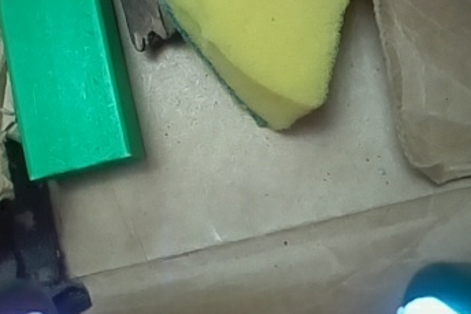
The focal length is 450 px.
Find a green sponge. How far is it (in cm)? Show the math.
Position in the image: (66, 59)
Edges: (9, 72), (122, 48)
Span in the image = √((122 − 9)² + (72 − 48)²) = 116 px
Actual span ≈ 3.1 cm
Depth = focal length × actual span ÷ span in the image = 450 × 3.1 ÷ 116 = 12.0 cm
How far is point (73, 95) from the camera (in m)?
0.118
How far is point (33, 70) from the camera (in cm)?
11.9
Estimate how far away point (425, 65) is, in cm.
11.1
